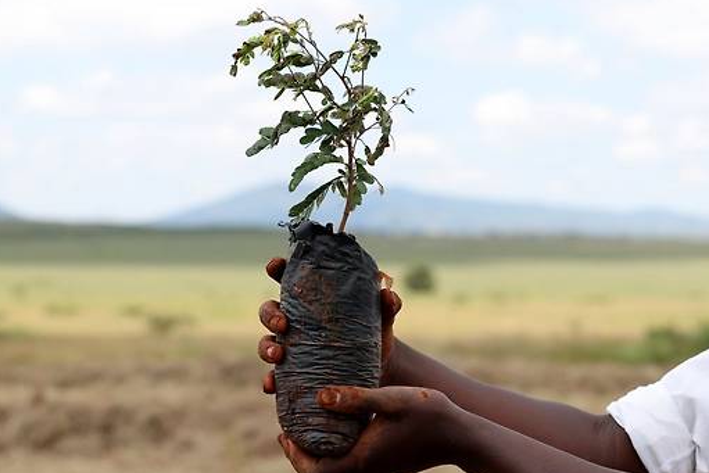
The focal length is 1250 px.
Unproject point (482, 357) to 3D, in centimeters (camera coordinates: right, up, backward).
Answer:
(159, -151, -1562)

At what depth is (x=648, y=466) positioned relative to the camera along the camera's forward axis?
2.42 m

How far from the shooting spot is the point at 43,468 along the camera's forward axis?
860 centimetres

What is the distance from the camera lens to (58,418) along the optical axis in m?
10.0

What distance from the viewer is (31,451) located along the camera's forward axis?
9.42 metres

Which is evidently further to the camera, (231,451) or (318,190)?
(231,451)

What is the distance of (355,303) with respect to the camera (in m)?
2.37

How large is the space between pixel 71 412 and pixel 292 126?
827 cm

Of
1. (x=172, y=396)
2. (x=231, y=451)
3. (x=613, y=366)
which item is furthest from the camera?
(x=613, y=366)

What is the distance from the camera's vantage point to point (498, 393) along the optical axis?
8.58 ft

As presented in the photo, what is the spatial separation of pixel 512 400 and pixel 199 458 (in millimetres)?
6742

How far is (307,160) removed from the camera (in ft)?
7.87

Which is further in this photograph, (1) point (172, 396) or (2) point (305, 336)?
(1) point (172, 396)

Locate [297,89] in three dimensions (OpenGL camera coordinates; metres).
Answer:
(-0.11, 0.29, -2.44)

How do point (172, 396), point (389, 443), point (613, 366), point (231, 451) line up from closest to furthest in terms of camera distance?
point (389, 443)
point (231, 451)
point (172, 396)
point (613, 366)

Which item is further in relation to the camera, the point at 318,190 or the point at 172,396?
the point at 172,396

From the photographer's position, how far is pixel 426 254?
209ft

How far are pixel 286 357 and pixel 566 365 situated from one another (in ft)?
41.3

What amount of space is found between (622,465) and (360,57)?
0.95 meters

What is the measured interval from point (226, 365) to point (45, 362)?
9.02 ft

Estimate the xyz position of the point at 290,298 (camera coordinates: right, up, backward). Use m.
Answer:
(-0.12, -0.12, -2.38)

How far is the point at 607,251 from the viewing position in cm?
6996

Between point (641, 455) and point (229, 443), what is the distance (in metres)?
7.27
